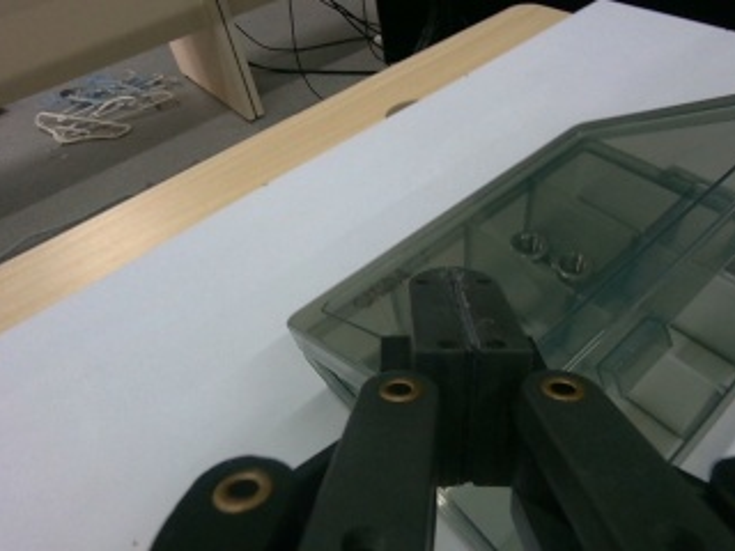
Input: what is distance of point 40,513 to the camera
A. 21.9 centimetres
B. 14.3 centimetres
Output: A. 21.9 centimetres
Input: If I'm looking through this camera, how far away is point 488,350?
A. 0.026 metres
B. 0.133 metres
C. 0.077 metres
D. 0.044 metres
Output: C. 0.077 metres
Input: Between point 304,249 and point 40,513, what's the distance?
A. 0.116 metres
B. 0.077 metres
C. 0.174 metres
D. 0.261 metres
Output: C. 0.174 metres
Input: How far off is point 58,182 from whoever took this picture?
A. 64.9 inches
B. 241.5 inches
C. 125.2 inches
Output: A. 64.9 inches
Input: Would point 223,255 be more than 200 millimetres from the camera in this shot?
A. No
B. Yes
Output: B. Yes
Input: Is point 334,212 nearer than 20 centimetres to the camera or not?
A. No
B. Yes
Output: A. No
